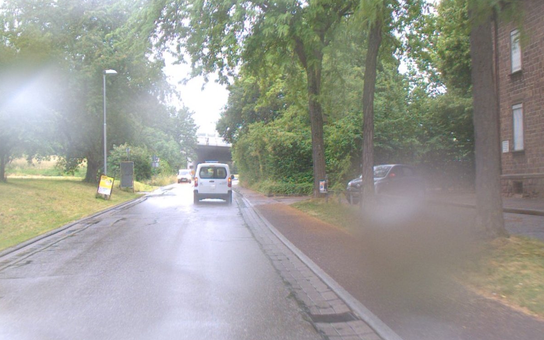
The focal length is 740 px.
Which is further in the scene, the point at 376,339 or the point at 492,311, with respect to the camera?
the point at 492,311

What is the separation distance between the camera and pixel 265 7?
19385 millimetres

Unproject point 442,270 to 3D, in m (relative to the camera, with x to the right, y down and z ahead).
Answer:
(2.36, 1.33, 10.37)

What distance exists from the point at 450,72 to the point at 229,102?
1972 centimetres

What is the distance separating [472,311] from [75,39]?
39204 mm

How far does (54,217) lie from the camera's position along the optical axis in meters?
22.1

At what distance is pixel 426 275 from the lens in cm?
1003

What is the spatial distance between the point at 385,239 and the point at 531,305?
258 inches

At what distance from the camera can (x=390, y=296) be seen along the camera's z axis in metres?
8.65

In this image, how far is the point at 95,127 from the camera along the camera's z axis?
4160 centimetres

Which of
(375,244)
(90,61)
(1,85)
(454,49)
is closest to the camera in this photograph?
(375,244)

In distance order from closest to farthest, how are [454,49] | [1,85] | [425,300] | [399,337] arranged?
1. [399,337]
2. [425,300]
3. [1,85]
4. [454,49]

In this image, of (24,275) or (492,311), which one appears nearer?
(492,311)

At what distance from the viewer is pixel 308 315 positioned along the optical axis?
7.75 meters

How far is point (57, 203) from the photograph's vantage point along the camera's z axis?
88.9ft

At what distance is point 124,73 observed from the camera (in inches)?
1593

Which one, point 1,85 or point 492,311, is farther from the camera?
point 1,85

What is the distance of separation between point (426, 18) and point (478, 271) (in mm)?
24161

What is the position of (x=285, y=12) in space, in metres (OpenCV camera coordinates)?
(0.31, -3.52, 17.37)

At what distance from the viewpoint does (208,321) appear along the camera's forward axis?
7.27 meters

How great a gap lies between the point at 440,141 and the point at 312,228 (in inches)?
983

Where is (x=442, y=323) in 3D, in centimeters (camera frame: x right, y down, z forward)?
(162, 140, 711)

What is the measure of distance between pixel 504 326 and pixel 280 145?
35772 millimetres
